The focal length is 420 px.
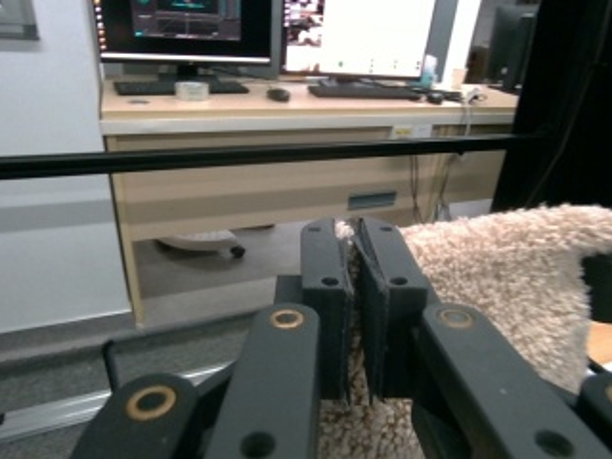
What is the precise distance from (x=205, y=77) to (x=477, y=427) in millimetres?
1595

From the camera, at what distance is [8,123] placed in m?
1.00

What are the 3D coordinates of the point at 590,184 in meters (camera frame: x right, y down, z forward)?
(0.952, -0.151, 1.385)

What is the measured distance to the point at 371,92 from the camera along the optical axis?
5.136 feet

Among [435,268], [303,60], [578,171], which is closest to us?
[435,268]

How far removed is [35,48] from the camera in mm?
959

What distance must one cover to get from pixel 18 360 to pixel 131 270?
42.6 centimetres

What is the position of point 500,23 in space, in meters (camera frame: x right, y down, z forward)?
(0.994, -1.054, 2.110)

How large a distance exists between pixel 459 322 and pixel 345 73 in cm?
170.9

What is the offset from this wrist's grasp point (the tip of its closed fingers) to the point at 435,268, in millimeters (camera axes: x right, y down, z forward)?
(25, 4, 0)

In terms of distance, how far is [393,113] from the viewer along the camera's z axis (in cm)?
141.9

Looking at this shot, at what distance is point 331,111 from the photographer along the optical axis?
1.35m

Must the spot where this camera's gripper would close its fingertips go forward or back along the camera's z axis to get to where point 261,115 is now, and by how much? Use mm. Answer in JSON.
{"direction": "forward", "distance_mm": 1133}

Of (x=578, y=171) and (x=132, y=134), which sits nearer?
(x=132, y=134)

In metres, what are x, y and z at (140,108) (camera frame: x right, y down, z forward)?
(-0.468, -0.344, 1.161)

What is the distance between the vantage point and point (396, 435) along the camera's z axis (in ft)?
0.30

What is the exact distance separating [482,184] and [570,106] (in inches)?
21.16

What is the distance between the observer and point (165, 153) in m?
0.91

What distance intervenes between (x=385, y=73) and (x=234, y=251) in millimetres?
985

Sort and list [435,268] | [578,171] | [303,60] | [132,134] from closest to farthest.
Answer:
[435,268]
[132,134]
[578,171]
[303,60]

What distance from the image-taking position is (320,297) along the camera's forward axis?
8.0 cm

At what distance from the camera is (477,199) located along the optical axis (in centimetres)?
178.2

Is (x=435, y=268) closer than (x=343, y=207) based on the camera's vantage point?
Yes

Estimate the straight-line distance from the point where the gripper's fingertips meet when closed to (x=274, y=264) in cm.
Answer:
170.5

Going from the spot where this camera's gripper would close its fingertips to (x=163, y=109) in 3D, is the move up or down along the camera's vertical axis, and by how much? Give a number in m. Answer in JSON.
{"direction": "up", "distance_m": 0.344}

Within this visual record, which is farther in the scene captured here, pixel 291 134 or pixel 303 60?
pixel 303 60

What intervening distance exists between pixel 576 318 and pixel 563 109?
4.582 ft
